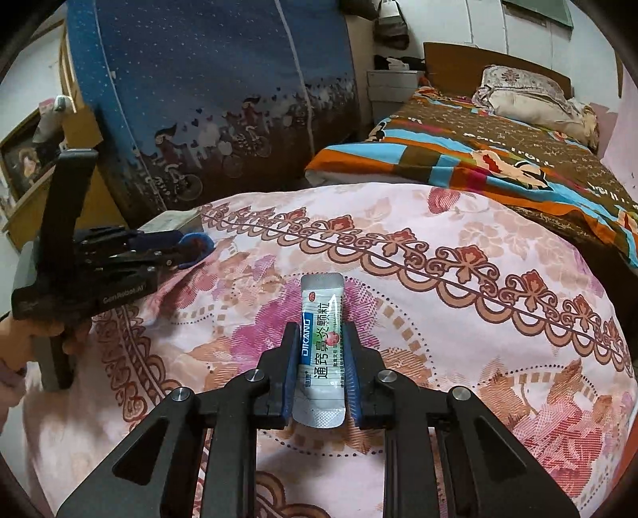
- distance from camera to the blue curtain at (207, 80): 0.57 meters
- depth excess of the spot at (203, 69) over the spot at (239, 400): 0.47 meters
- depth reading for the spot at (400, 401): 0.06 meters
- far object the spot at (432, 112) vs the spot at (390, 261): The spot at (432, 112)
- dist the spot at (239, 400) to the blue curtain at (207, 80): 0.89 meters
